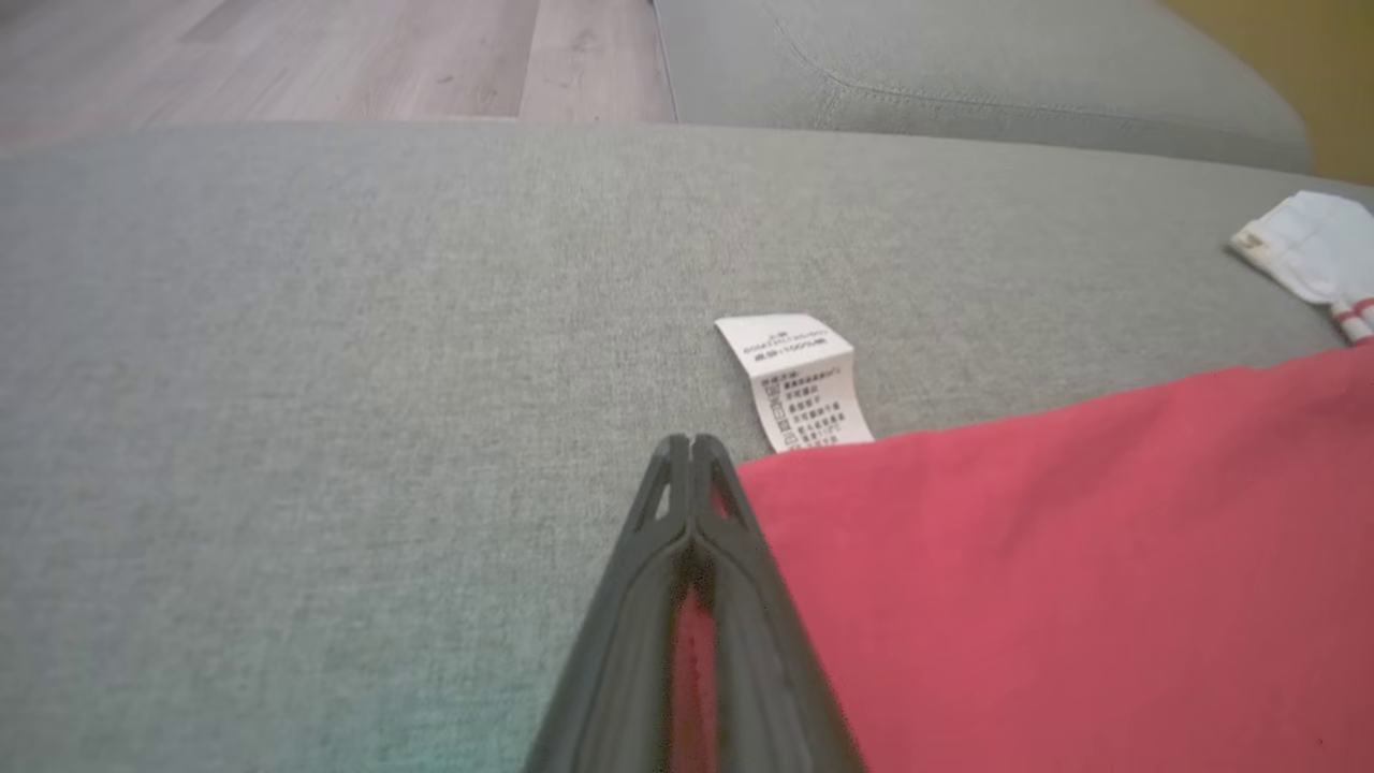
[request] Tell me how wide the care label seen at (800, 382) is.
[reply] approximately 2.6cm
[request] At what distance from the camera does the care label seen at (800, 382) appear?
[reply] approximately 12.7cm
